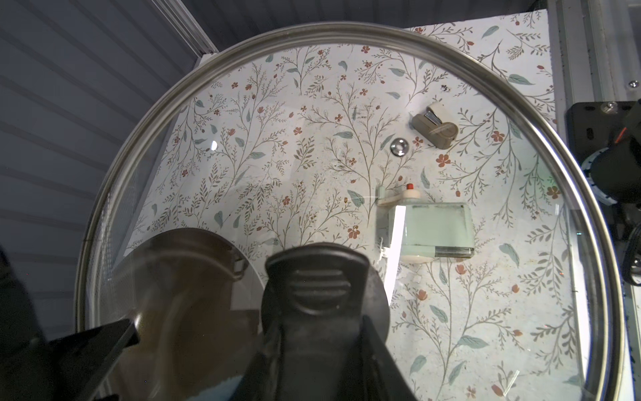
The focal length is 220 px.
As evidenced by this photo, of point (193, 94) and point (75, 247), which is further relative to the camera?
point (75, 247)

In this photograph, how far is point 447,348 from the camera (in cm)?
26.2

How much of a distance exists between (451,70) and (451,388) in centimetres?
30.3

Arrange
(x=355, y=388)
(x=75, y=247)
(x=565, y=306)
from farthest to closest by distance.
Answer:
(x=75, y=247)
(x=565, y=306)
(x=355, y=388)

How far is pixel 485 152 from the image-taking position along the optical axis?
0.314 meters

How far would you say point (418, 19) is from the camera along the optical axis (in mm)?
438

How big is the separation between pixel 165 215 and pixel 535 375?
1.957ft

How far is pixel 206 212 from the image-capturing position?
422 millimetres

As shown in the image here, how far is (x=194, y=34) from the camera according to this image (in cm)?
55.0

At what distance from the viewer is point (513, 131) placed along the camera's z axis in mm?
312

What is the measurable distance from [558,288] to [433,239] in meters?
0.150

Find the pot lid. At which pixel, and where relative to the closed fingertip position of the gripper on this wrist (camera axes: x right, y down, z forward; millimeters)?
(312,139), offset (-14, -152, 309)

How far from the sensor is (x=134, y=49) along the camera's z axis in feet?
1.520

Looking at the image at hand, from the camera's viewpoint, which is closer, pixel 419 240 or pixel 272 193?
pixel 419 240

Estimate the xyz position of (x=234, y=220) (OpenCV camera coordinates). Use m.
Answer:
(-0.153, 0.034, 0.400)

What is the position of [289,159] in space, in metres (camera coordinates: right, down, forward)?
(-0.055, -0.067, 0.404)

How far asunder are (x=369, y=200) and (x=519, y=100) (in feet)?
0.749

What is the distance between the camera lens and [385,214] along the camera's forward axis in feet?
1.076
